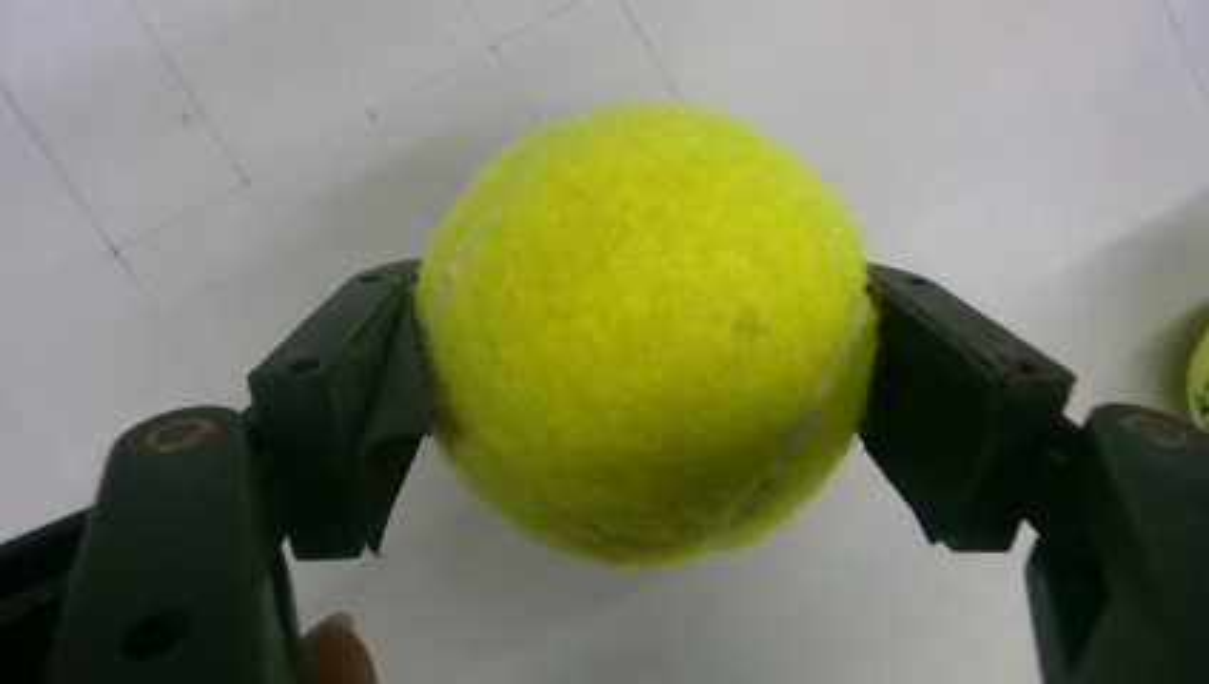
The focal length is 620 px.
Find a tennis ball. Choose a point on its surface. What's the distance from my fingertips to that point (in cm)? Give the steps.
Where the fingertips would meet: pixel (632, 315), depth ≈ 10.8 cm
Tennis ball: pixel (648, 317), depth ≈ 5.9 cm
Ahead = object depth - fingertip depth = 5.9 - 10.8 = -4.9 cm
Right of the fingertips ≈ -0.1 cm
Down from the fingertips ≈ 0.2 cm
Straight-line distance = sqrt(ahead^2 + right^2 + down^2) = sqrt((-4.9)^2 + (-0.1)^2 + 0.2^2) = 4.9 cm
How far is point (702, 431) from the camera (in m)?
0.06
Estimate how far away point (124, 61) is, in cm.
12.6
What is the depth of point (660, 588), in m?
0.15
